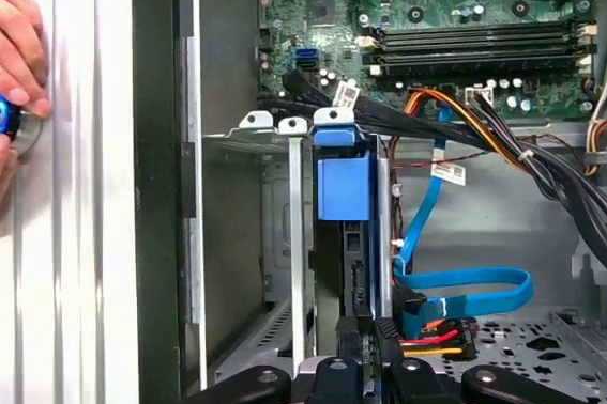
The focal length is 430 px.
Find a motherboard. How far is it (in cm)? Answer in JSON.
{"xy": [457, 3], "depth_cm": 31.4}
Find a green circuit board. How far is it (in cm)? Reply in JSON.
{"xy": [305, 13], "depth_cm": 32.8}
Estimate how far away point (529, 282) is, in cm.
17.1
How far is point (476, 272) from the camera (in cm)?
21.1
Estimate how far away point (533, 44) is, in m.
0.30
